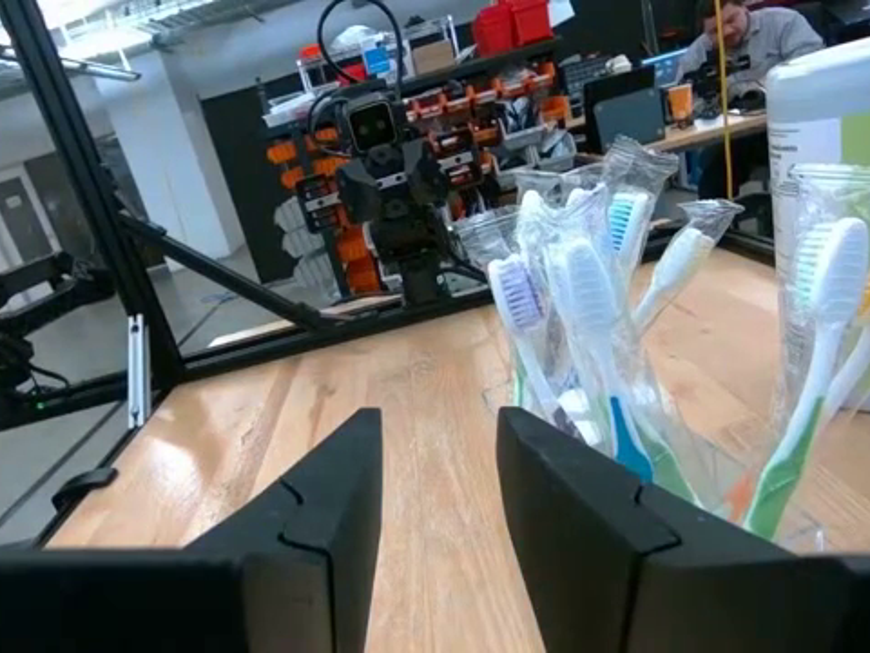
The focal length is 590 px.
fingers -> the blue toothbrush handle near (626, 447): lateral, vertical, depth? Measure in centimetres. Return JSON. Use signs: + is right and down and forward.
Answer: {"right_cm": 7.3, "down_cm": 5.2, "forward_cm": 7.7}
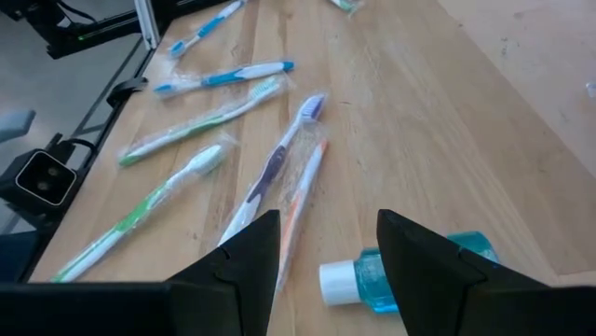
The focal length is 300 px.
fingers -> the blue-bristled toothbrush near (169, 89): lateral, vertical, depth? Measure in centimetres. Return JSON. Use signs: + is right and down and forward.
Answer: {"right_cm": -17.9, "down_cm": -1.7, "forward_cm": 30.1}
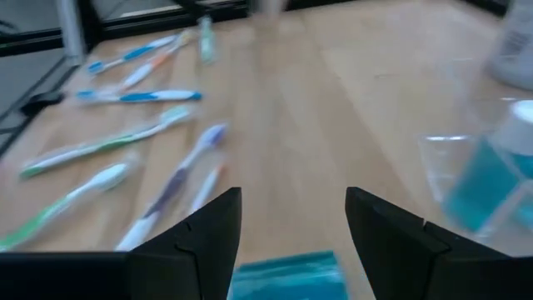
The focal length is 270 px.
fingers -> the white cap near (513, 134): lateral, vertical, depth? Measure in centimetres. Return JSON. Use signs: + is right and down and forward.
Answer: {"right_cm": 11.8, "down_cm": -1.5, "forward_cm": 3.8}
